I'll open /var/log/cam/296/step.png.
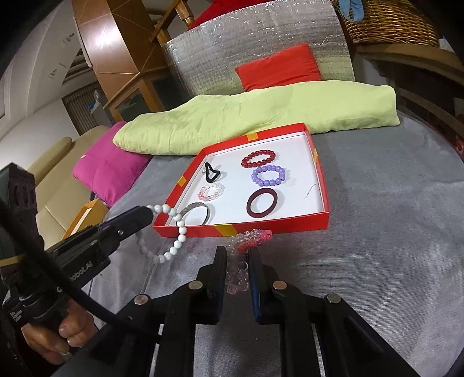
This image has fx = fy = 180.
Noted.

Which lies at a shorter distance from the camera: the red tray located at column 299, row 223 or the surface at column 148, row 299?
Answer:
surface at column 148, row 299
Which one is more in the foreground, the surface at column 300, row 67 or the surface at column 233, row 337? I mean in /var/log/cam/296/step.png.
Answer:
surface at column 233, row 337
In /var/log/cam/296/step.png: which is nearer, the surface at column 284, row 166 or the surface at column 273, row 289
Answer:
surface at column 273, row 289
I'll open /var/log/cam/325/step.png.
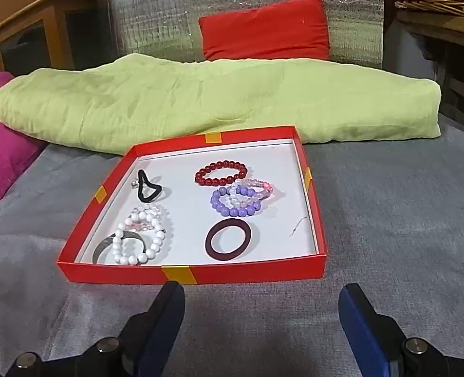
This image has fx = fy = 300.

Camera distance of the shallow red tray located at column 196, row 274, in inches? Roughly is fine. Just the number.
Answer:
10
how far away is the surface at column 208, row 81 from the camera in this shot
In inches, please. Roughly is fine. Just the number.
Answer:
20
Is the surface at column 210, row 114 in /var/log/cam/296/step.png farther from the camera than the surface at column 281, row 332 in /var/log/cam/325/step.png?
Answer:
yes
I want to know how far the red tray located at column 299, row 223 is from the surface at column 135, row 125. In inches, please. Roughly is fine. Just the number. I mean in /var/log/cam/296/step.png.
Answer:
24
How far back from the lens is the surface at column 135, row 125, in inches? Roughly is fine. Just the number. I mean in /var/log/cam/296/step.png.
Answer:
20
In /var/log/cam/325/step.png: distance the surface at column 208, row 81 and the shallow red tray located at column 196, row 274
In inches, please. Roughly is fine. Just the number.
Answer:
15
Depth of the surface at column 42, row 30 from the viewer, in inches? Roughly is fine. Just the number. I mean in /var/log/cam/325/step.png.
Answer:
30
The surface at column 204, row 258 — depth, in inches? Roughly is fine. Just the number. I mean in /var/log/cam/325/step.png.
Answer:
11
